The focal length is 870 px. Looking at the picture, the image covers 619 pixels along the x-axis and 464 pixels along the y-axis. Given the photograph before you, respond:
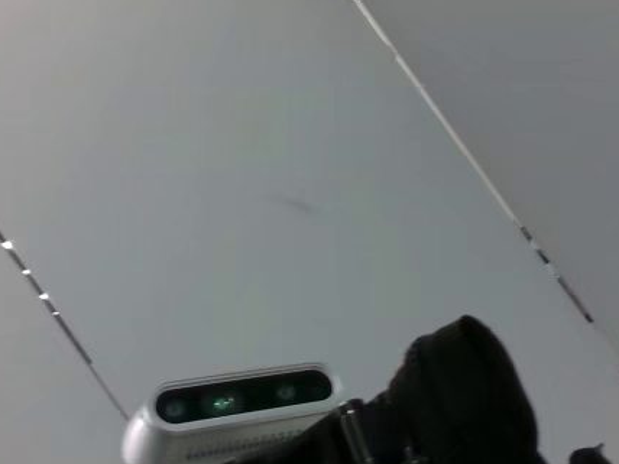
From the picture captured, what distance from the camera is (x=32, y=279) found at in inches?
30.43

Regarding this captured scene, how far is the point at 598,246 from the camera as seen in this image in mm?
730

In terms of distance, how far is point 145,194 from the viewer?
0.795 metres

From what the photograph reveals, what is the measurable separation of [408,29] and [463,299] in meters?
0.253

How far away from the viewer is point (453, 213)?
82.2 cm

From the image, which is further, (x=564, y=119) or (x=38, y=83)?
(x=38, y=83)

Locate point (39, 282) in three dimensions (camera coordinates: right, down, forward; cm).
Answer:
(-23.4, 4.4, 77.2)

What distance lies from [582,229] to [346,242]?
0.686 ft

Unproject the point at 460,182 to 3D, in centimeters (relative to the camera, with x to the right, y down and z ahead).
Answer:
(14.3, -4.7, 82.7)

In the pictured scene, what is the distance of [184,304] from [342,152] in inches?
7.97

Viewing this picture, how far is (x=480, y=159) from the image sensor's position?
0.820 meters

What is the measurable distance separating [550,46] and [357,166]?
239mm

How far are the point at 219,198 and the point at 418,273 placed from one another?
0.645 feet

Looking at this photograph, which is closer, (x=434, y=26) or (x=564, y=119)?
(x=564, y=119)

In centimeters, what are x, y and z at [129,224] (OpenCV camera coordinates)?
(-16.0, -0.6, 78.9)

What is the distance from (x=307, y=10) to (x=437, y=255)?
0.263 meters

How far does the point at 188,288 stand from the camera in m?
0.784

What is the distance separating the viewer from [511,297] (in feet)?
2.669

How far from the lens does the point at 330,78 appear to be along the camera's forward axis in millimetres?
831

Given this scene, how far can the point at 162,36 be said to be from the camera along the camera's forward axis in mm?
821
